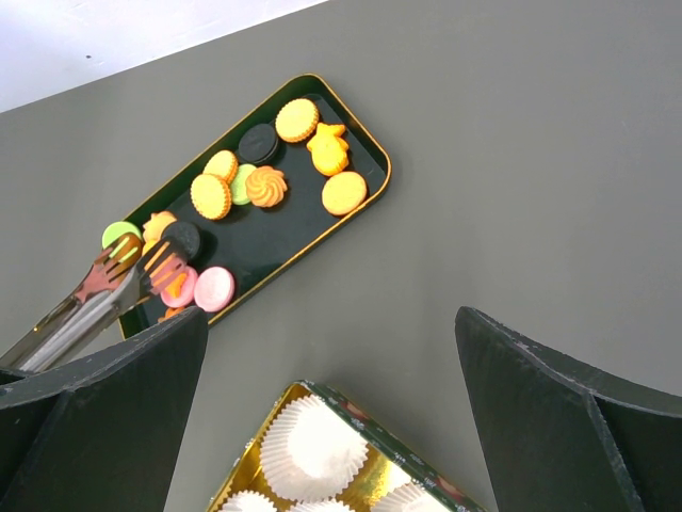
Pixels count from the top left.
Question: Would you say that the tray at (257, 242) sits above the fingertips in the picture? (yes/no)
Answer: yes

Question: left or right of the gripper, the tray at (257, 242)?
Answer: left

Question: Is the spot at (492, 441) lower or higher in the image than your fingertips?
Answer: lower

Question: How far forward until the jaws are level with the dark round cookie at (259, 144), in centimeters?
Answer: 29.6

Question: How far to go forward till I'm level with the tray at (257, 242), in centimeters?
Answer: 19.9

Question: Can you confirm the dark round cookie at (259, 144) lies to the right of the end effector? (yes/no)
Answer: no

